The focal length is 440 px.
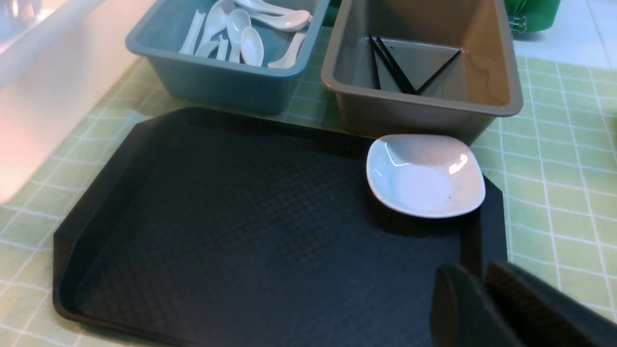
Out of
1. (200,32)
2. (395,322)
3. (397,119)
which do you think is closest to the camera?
(395,322)

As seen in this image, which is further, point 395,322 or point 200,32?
point 200,32

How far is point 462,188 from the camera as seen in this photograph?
0.480m

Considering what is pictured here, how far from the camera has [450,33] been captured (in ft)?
2.251

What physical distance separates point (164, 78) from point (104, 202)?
18.7 centimetres

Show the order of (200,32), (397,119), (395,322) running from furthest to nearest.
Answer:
(200,32) → (397,119) → (395,322)

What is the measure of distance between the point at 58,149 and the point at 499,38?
1.863 feet

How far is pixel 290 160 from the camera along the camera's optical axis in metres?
0.536

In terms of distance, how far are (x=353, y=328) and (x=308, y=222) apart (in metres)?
0.125

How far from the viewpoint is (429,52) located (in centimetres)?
69.9

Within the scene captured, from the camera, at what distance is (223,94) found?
1.852 feet

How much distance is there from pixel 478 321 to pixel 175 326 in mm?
369

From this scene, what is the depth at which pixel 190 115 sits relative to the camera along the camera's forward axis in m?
0.583

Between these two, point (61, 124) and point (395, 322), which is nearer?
point (395, 322)

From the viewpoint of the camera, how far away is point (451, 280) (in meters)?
0.092

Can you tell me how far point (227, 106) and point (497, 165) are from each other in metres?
0.355

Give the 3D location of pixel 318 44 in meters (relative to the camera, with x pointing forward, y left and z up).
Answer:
(0.713, -0.002, 0.225)

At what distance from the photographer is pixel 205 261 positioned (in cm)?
44.0

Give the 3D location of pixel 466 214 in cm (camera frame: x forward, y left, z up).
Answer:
(46.3, -15.8, -3.5)

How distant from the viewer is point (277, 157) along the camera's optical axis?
53.8 centimetres

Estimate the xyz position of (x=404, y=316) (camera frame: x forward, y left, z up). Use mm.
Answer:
(400, -80, -123)

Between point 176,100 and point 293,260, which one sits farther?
point 176,100

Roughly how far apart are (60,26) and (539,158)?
0.564 metres
